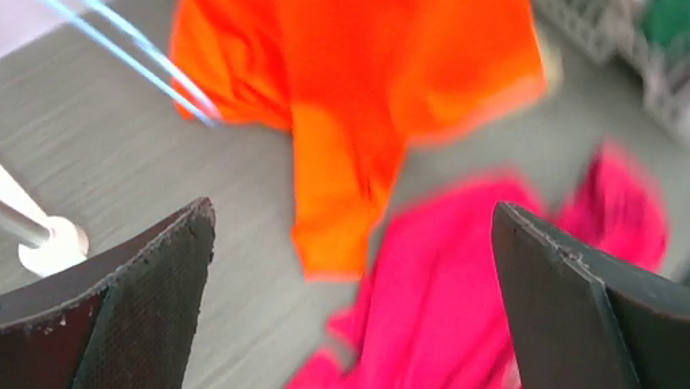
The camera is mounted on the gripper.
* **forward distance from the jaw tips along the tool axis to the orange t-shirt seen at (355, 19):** 255 millimetres.
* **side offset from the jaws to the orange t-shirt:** Left 5 millimetres.
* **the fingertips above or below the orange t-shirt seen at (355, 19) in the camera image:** Below.
